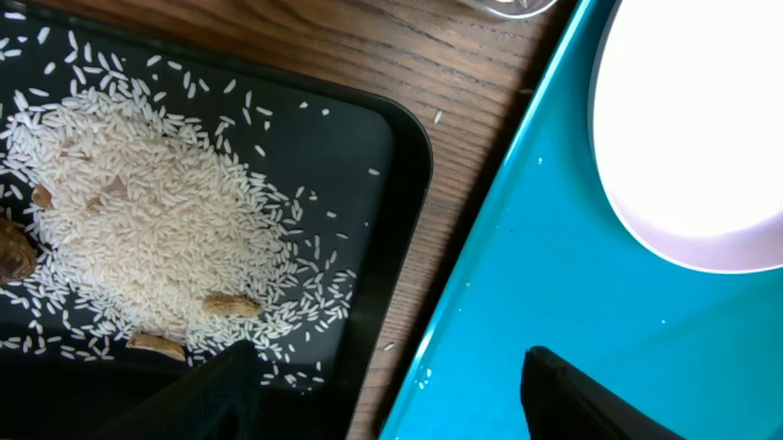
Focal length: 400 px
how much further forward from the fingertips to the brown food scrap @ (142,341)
85 mm
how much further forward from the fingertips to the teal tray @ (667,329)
115 mm
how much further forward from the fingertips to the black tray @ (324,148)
103 mm
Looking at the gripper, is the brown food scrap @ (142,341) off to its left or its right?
left
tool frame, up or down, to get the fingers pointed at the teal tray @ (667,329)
down
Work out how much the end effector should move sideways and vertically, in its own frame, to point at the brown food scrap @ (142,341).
left: 129 mm; down: 74 mm
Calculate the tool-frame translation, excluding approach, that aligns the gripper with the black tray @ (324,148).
left: 30 mm; up: 23 mm
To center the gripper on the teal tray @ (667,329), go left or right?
right
